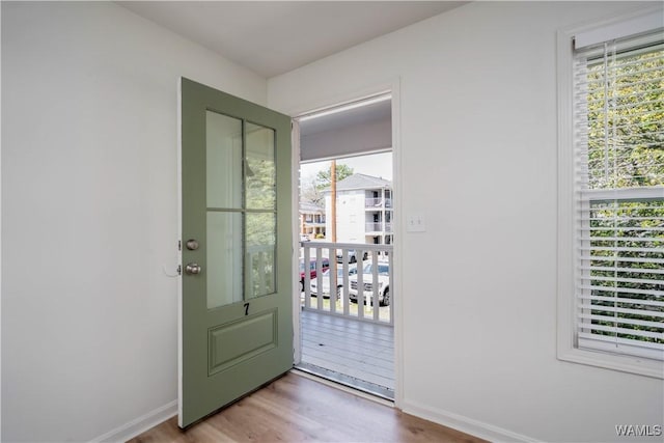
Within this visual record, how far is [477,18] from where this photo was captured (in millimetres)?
1808

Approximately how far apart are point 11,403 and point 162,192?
1.21 meters

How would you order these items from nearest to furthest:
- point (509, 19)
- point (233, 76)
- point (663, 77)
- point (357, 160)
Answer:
point (663, 77) < point (509, 19) < point (233, 76) < point (357, 160)

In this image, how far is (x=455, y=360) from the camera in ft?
6.17

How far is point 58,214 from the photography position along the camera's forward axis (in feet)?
5.19

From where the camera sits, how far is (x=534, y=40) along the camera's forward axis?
1651 millimetres

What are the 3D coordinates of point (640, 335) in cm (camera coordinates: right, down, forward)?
(140, 52, 146)

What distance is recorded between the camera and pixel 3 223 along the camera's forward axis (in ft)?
4.68

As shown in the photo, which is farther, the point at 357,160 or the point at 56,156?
the point at 357,160

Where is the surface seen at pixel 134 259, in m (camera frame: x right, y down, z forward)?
(-1.15, 0.22, 1.87)

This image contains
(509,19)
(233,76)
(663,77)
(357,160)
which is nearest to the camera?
(663,77)

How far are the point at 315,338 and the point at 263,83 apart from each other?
251cm

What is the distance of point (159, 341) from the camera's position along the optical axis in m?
1.99

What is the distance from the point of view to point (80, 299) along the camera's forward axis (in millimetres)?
1658

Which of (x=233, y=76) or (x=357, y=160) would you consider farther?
(x=357, y=160)

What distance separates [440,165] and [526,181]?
46 centimetres

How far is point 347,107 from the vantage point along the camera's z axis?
2404 mm

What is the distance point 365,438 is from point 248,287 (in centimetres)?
118

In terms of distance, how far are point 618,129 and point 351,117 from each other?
2.64 meters

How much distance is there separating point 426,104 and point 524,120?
552 mm

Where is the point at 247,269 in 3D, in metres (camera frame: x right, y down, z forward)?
(-0.60, 0.34, 2.28)

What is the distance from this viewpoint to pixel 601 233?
1560 mm
